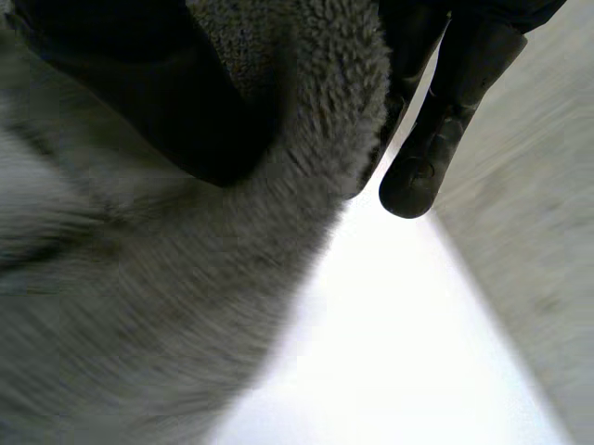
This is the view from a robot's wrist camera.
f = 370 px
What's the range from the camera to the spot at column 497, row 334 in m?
0.530
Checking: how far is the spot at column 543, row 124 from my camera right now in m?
0.514
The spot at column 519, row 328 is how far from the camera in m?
0.513
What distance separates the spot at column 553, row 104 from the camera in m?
0.509
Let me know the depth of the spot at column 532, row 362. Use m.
0.499
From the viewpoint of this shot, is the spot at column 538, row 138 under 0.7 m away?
yes
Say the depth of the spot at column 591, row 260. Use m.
0.465
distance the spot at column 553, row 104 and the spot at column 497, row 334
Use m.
0.338
